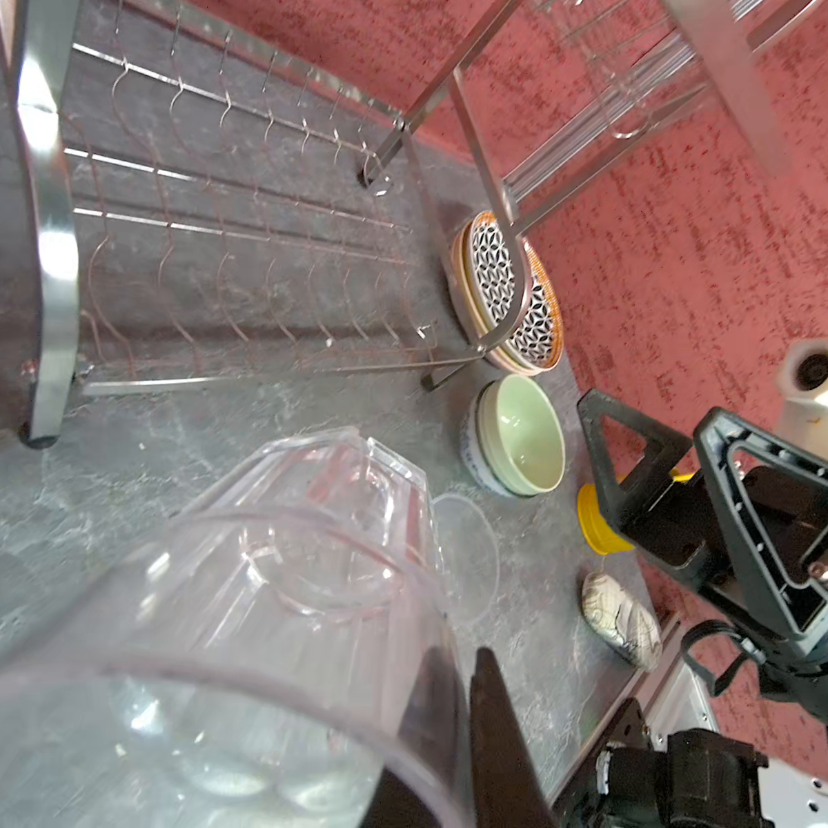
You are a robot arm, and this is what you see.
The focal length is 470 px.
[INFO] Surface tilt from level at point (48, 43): 89 degrees
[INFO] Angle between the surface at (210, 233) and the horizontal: 2 degrees
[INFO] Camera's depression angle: 44 degrees
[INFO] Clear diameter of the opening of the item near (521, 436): 106 mm
